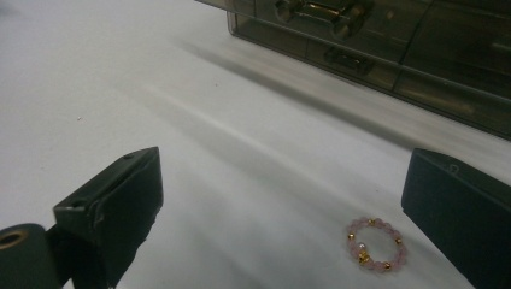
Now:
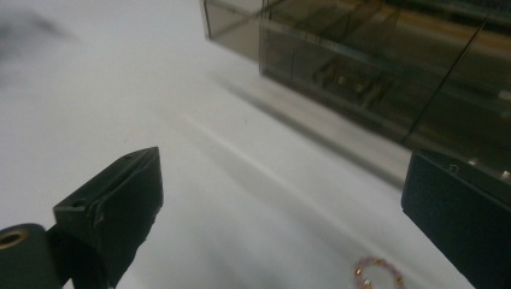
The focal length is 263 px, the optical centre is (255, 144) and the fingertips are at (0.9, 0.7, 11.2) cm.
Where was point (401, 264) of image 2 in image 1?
[398, 221]
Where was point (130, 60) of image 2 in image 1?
[83, 32]
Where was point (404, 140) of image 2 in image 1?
[392, 89]
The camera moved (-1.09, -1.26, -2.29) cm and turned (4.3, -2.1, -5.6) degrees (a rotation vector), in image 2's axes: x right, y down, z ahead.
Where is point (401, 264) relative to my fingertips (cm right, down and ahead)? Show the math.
In image 1: (398, 221)
Lens distortion: small
Corrected for the turn = (398, 221) rotated by (-4.3, 2.1, 5.6) degrees = (405, 260)
Shift in x = 405 - 401 = 4 px, too small to triangulate
Depth by eye ≈ 15.3 cm
Right of the camera ≈ 8.6 cm
Down from the camera ≈ 7.1 cm
From the fingertips = (right, down, depth) - fingertips = (8.6, 7.1, 15.3) - (0.9, 0.7, 11.2) = (7.7, 6.4, 4.1) cm
Would closing now pinch that exact spot? no
